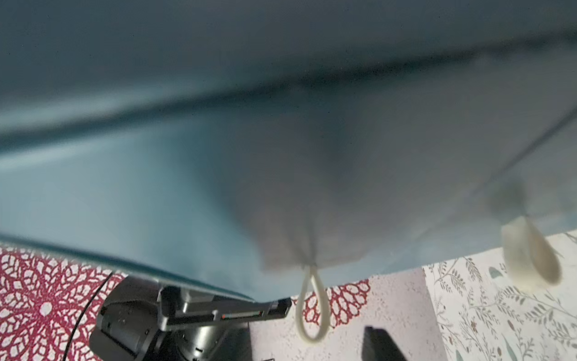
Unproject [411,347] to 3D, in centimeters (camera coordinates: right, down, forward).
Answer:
(23.9, 29.9, 58.4)

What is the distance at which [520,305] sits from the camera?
0.282 m

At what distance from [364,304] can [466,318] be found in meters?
0.244

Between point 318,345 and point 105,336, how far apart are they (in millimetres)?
408

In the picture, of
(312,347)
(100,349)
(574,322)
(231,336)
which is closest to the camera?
(231,336)

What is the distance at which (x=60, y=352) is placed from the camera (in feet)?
2.093

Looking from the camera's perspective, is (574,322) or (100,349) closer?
(574,322)

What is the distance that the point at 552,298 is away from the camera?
24.1cm

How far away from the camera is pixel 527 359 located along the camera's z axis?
0.285m

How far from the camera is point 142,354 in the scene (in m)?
0.299

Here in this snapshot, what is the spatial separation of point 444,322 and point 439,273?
76 millimetres

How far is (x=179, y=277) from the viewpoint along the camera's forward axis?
91 mm

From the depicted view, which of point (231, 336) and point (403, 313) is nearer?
point (231, 336)

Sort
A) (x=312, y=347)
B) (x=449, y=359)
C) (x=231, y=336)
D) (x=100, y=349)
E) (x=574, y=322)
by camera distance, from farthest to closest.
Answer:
(x=312, y=347), (x=449, y=359), (x=100, y=349), (x=574, y=322), (x=231, y=336)

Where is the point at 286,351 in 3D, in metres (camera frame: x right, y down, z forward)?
(-0.002, 0.307, 0.599)

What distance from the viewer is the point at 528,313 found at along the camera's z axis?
0.896ft

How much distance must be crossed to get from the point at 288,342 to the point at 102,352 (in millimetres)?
372

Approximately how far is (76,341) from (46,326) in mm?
72

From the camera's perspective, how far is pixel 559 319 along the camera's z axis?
9.34 inches

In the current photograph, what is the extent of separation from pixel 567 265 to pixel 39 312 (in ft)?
2.839

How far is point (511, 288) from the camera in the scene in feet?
0.956

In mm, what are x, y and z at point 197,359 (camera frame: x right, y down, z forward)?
(-81, 149, 283)

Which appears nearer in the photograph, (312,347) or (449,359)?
(449,359)
